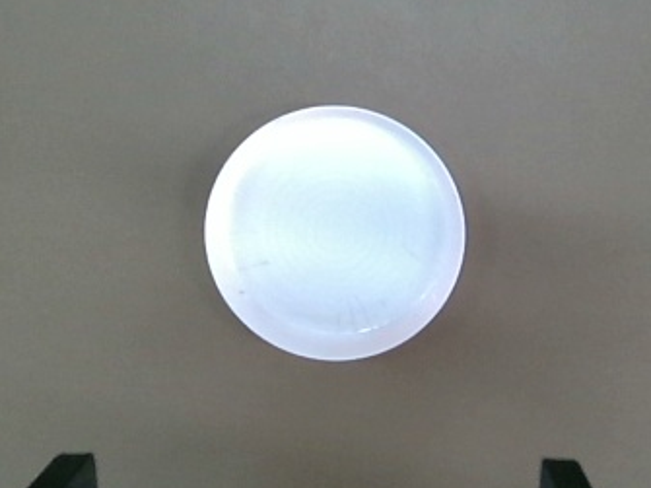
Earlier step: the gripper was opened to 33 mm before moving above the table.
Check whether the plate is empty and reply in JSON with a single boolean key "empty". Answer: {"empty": true}
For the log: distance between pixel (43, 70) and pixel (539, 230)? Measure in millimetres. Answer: Roughly 375 millimetres
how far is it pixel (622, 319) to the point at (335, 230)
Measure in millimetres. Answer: Roughly 224 millimetres
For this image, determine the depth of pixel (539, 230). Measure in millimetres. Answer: Roughly 540 millimetres
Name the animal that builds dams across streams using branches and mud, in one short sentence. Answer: The beaver builds dams across streams.
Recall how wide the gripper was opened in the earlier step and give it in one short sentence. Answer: The gripper was opened to 33 mm.
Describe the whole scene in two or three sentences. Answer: A round, shiny white plate with a slight bluish and pinkish tint sits near the middle of a plain brownish-grey surface. Two dark gripper tips show at the bottom left and bottom right corners. Nothing else is in view.
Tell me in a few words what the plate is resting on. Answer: A plain brownish-grey surface.
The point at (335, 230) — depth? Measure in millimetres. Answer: Roughly 547 millimetres
